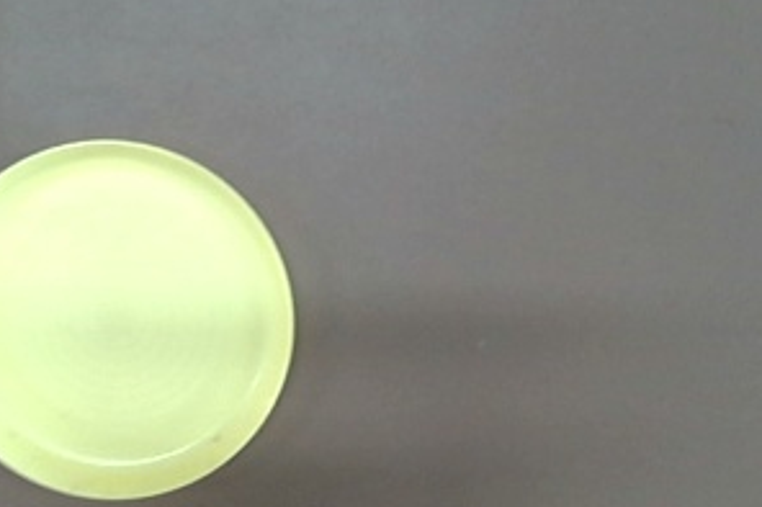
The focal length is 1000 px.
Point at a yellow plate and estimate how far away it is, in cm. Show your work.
Location: (114, 317)
Endpoints: (110, 142), (110, 500)
Span in pixels = 500 - 142 = 358 px
Physical span ~ 18.6 cm
Depth = focal length * physical span / span in pixels = 1000 * 18.6 / 358 = 52.0 cm
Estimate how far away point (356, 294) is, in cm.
52.3
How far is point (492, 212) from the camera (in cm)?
51.6
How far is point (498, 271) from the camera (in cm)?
52.2
